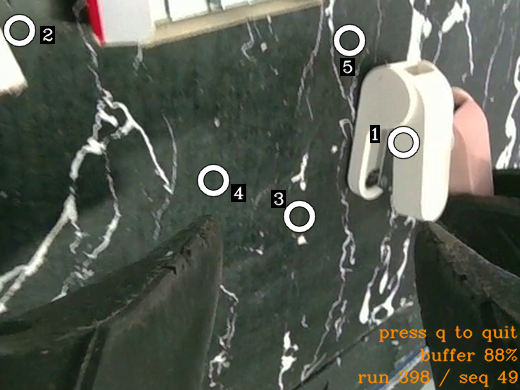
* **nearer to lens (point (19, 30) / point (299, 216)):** Point (19, 30)
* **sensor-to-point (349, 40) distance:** 8 inches
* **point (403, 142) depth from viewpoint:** 8 inches
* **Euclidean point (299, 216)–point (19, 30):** 5 inches
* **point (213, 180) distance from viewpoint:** 7 inches
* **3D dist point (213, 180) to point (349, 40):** 3 inches
